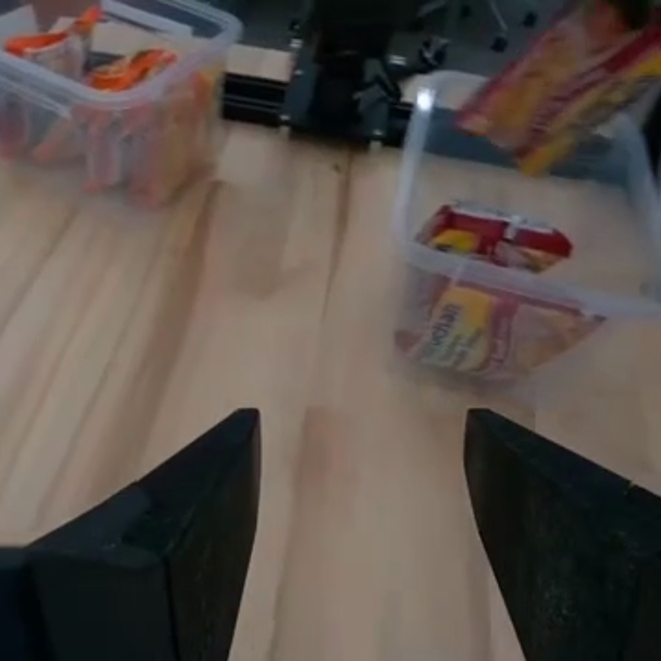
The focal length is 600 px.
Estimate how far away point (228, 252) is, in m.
0.573
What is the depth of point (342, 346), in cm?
51.6
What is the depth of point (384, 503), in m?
0.430
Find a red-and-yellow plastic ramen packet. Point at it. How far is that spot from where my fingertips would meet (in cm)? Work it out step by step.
Where the fingertips would meet: pixel (373, 442), depth ≈ 11.0 cm
Red-and-yellow plastic ramen packet: pixel (591, 65), depth ≈ 43.5 cm
Ahead = object depth − fingertip depth = 43.5 − 11.0 = 32.5 cm
Right of the fingertips ≈ 19.1 cm
Down from the fingertips ≈ -21.9 cm
Total distance = √(ahead² + right² + down²) = √(32.5² + 19.1² + (-21.9)²) = 43.6 cm
